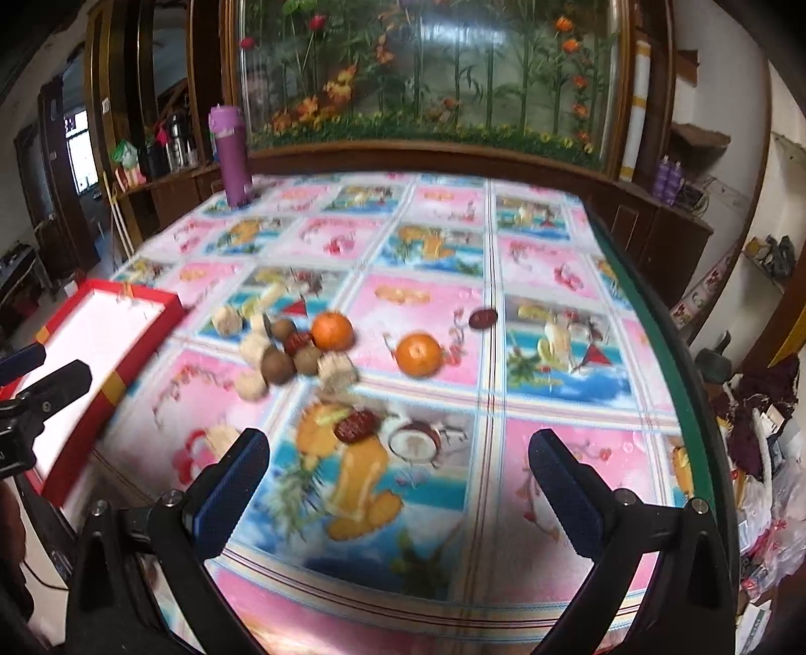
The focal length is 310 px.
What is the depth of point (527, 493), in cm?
16.1
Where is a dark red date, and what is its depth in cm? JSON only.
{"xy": [298, 342], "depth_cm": 22.9}
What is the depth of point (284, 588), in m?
0.12
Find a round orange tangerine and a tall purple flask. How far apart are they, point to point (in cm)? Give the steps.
Round orange tangerine: at (331, 330), depth: about 23.1 cm
Tall purple flask: at (230, 154), depth: about 45.8 cm
Difference in the image plane: about 44.9 cm
Depth difference = 45.8 - 23.1 = 22.7 cm
Distance = sqrt(difference in the image plane^2 + depth difference^2) = sqrt(44.9^2 + 22.7^2) = 50.3 cm
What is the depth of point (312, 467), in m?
0.18
